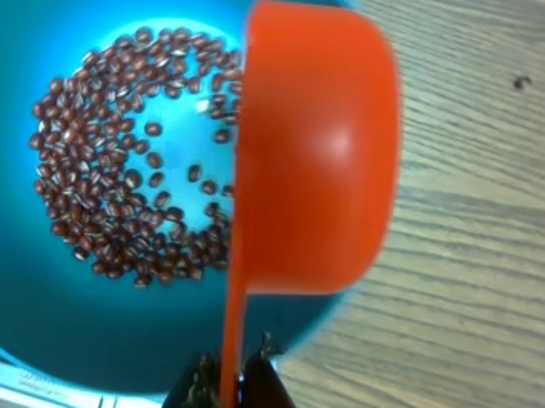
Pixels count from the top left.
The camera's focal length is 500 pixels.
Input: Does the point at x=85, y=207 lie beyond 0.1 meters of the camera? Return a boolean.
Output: True
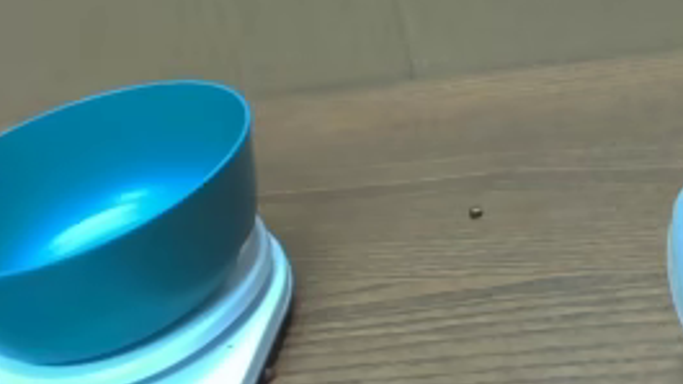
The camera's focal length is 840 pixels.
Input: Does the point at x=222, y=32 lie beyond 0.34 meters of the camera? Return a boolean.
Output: True
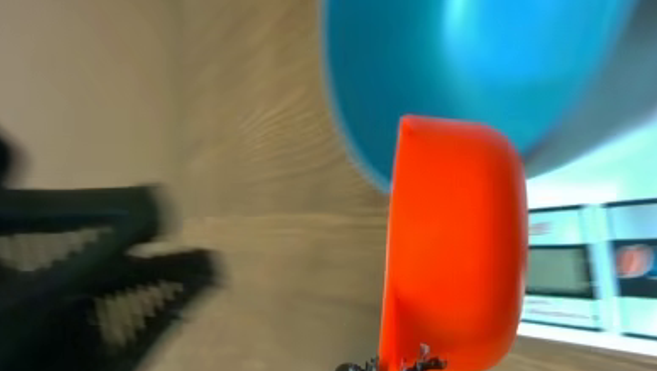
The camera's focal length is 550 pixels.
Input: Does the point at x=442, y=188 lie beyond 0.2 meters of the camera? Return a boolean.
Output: False
